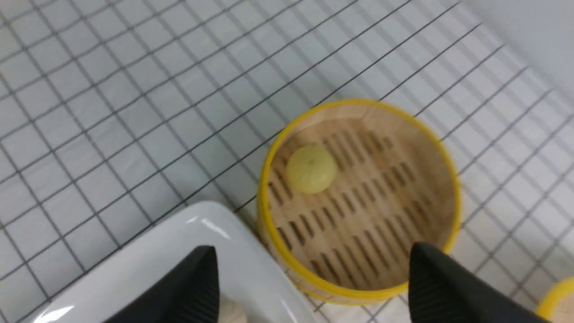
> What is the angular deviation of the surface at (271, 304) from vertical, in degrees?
82°
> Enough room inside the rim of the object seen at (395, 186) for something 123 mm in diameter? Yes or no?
Yes
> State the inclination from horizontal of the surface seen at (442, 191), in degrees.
62°
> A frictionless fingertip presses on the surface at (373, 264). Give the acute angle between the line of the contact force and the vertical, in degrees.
8°
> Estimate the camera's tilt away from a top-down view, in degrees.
25°
